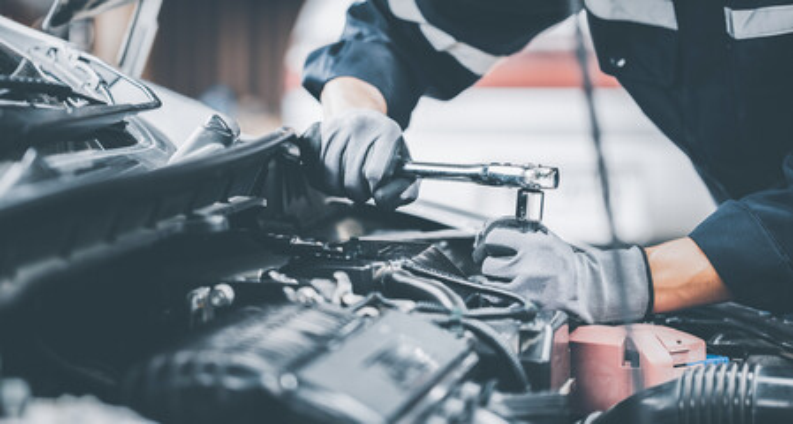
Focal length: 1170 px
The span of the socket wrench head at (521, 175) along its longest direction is three inches.
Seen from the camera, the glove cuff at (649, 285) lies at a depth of forty-seven inches.
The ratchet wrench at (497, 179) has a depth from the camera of forty-four inches.
